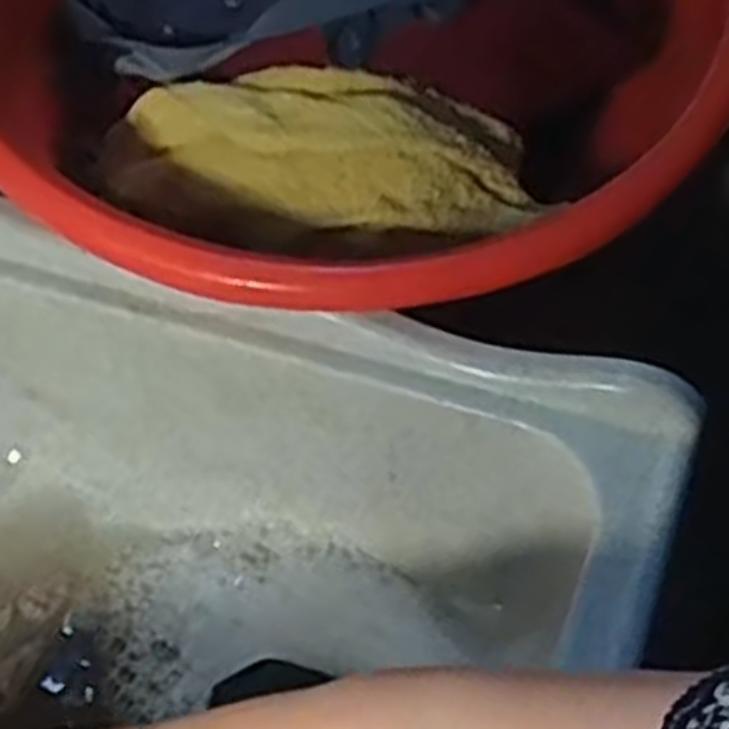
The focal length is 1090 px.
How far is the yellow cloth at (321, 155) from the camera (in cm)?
68.0
